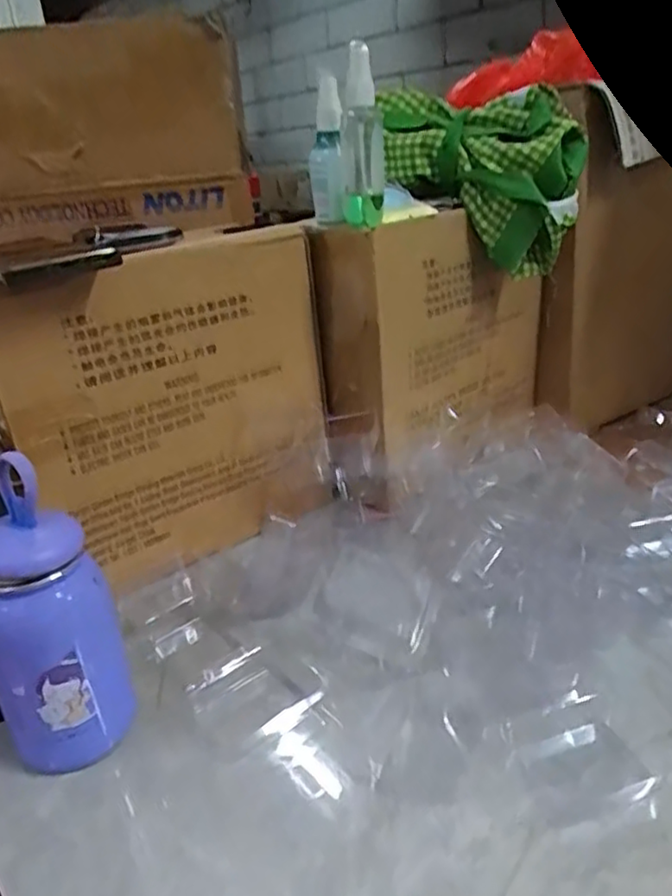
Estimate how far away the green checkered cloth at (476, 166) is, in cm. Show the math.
Edges: (384, 154), (588, 154)
True span ≈ 19.5 cm
Span in pixels = 588 - 384 = 204 px
Focal length ≈ 670 px
Depth = focal length × true span / span in pixels = 670 × 19.5 / 204 = 64.0 cm
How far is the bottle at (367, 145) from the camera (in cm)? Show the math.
Edges: (364, 42), (363, 226)
True span ≈ 15.1 cm
Span in pixels = √((364 - 363)² + (226 - 42)²) = 184 px
Depth = focal length × true span / span in pixels = 670 × 15.1 / 184 = 55.0 cm
